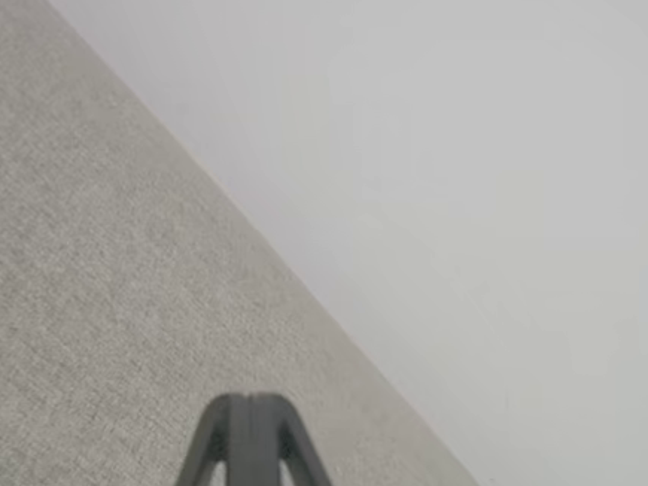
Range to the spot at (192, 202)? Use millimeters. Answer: About 395mm.
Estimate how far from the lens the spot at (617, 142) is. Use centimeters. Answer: Roughly 60.3cm from the viewpoint.
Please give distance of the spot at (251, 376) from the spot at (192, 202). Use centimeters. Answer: About 11.5cm.
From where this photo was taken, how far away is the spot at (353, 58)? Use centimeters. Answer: Looks like 57.0cm.
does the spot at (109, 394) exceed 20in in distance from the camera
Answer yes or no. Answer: no
